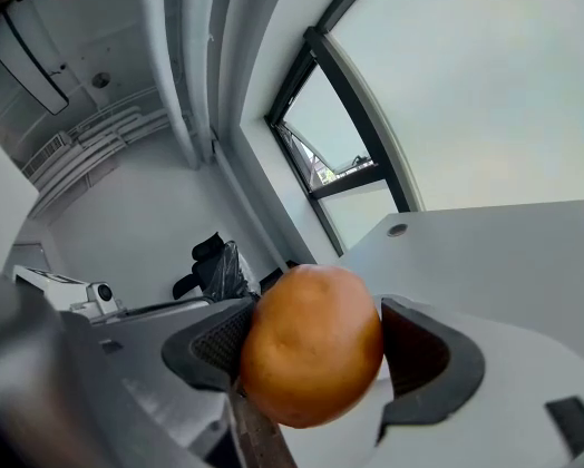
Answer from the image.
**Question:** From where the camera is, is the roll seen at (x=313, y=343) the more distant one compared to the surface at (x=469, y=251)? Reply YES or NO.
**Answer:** NO

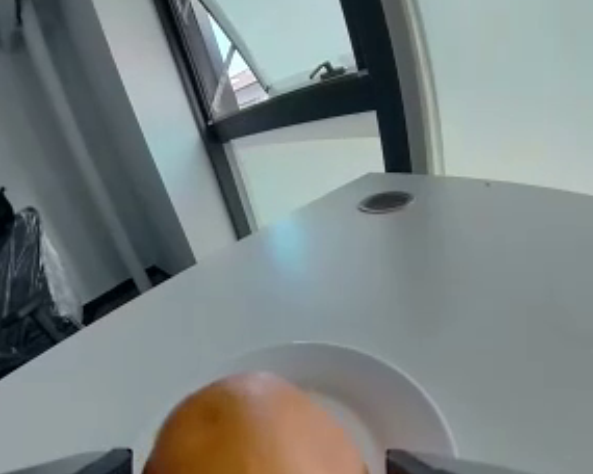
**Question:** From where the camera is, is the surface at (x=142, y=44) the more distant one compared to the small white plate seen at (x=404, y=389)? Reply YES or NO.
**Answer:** YES

